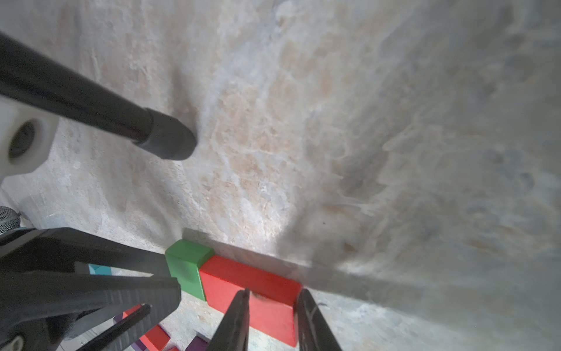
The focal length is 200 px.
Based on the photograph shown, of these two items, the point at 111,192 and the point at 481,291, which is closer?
the point at 481,291

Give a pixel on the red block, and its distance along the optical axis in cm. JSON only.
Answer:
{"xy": [242, 273], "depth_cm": 11.4}

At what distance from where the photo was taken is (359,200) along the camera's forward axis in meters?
0.08

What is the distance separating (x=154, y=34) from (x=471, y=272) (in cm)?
16.2

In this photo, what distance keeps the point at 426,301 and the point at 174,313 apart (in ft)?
0.73

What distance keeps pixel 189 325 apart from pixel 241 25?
239mm

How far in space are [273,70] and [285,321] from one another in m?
0.11

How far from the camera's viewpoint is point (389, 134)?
66mm

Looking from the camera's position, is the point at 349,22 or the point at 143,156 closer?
the point at 349,22

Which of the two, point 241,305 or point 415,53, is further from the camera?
point 241,305

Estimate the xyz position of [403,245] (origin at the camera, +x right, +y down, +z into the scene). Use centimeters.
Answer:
(5.0, 2.2, 7.6)

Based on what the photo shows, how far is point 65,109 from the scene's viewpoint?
0.06 m

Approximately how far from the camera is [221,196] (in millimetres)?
112

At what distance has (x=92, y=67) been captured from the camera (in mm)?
126

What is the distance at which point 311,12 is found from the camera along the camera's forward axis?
6.4 centimetres

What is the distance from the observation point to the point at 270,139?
0.278ft

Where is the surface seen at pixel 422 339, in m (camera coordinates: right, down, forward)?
(0.065, 0.063, 0.085)

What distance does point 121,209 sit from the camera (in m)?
0.18
